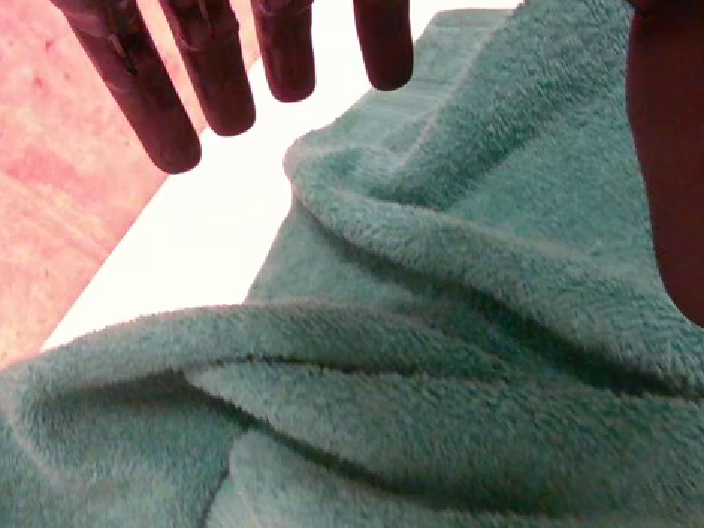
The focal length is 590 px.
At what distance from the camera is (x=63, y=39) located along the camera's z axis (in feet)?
1.97

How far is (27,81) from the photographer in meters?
0.58

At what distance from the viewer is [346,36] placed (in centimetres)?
59.4

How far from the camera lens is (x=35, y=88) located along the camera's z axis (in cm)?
58.2

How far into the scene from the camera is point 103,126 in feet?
2.08

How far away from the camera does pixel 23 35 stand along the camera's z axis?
1.879ft

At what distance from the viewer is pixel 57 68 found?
0.60 metres
